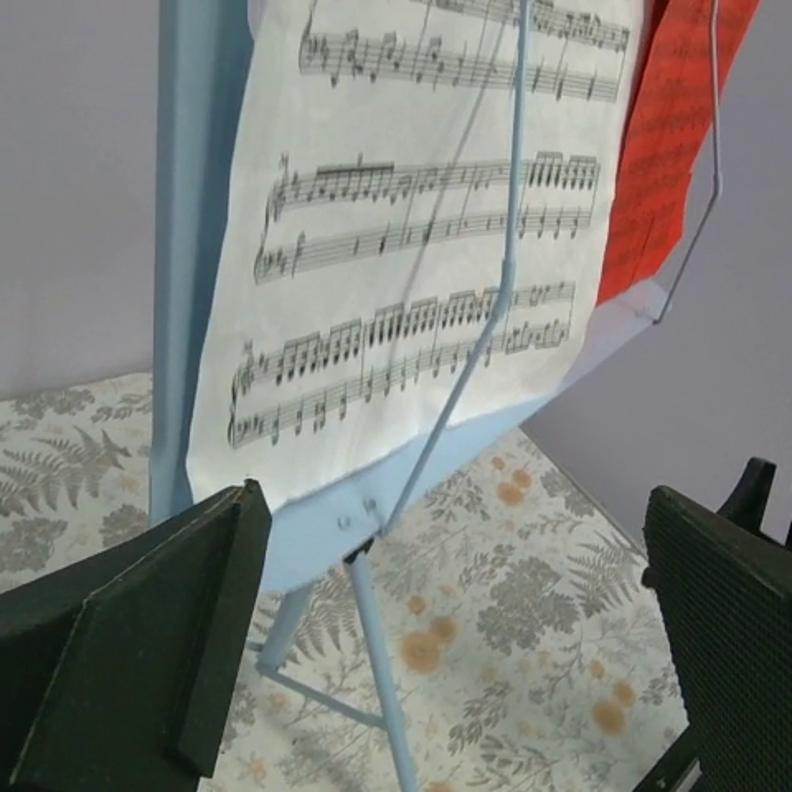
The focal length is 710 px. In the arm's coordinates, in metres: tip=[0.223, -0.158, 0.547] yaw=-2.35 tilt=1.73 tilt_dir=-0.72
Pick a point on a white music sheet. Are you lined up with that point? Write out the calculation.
White music sheet: pixel (372, 152)
Going straight down, the gripper lands: below the image
Offset right in the image ≈ -0.034 m
Offset up in the image ≈ 0.091 m
Image right, in the arm's axes = (cos(yaw), sin(yaw)) = (cos(-2.35), sin(-2.35)) = (-0.703, -0.711)
Image up, in the arm's axes = (-sin(yaw), cos(yaw)) = (0.711, -0.703)
Move = offset right * image right + offset up * image up = -0.034 * (-0.703, -0.711) + 0.091 * (0.711, -0.703) = (0.089, -0.040) m
Target = tip + move = (0.223, -0.158) + (0.089, -0.040) = (0.312, -0.198) m
Length of the move = sqrt(0.089^2 + (-0.040)^2) = 0.098 m
Lined up (within 0.02 m)? 0.098 >= 0.02, so no
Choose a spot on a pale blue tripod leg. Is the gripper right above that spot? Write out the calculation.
Pale blue tripod leg: pixel (362, 589)
Going straight down, the gripper lands: below the image
Offset right in the image ≈ 0.053 m
Offset up in the image ≈ 0.191 m
Image right, in the arm's axes = (cos(yaw), sin(yaw)) = (cos(-2.35), sin(-2.35)) = (-0.703, -0.711)
Image up, in the arm's axes = (-sin(yaw), cos(yaw)) = (0.711, -0.703)
Move = offset right * image right + offset up * image up = 0.053 * (-0.703, -0.711) + 0.191 * (0.711, -0.703) = (0.099, -0.172) m
Target = tip + move = (0.223, -0.158) + (0.099, -0.172) = (0.322, -0.330) m
Length of the move = sqrt(0.099^2 + (-0.172)^2) = 0.198 m
Lined up (within 0.02 m)? 0.198 >= 0.02, so no
